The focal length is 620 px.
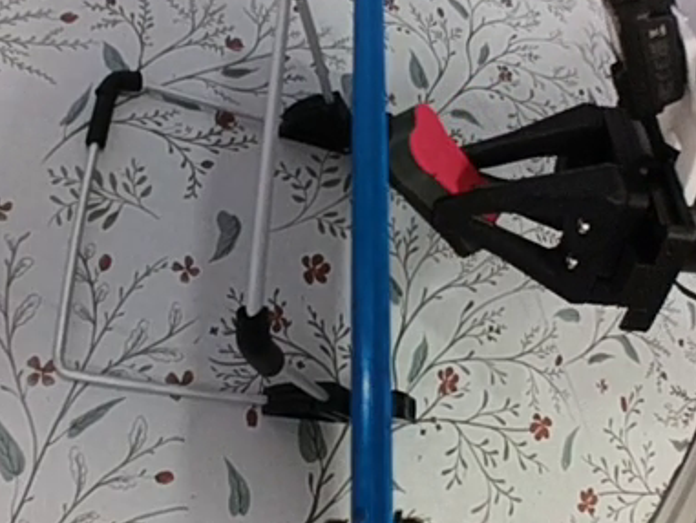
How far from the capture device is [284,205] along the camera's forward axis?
0.323 m

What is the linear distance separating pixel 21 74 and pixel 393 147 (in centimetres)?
18.9

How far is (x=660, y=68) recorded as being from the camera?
0.202 meters

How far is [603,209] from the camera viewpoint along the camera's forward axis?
0.234 meters

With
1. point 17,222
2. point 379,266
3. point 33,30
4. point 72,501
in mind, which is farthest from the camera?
point 33,30

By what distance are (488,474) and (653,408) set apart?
0.168 metres

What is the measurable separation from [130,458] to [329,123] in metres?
0.206

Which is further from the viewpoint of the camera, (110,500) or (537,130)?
(537,130)

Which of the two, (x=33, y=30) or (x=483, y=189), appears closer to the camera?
(x=483, y=189)

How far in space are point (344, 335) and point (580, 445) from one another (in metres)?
0.176

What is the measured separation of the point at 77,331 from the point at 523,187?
0.200 metres

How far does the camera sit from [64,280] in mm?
255

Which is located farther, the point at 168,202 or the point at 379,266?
the point at 168,202

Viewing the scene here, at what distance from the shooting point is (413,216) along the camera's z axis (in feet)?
1.188

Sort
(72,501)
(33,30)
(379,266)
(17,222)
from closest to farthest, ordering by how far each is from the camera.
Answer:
(379,266)
(72,501)
(17,222)
(33,30)

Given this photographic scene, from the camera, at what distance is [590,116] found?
0.266 metres

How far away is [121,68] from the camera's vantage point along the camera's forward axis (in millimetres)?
302

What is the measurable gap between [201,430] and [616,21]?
0.774 feet

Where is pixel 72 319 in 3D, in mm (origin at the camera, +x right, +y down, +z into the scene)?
(-120, 26, 252)

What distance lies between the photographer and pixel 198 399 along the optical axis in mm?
269

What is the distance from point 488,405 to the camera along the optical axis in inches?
13.49

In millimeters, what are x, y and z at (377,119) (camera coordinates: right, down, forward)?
(5, -24, 102)

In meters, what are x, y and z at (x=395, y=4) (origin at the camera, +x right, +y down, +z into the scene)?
(0.034, -0.184, 0.421)
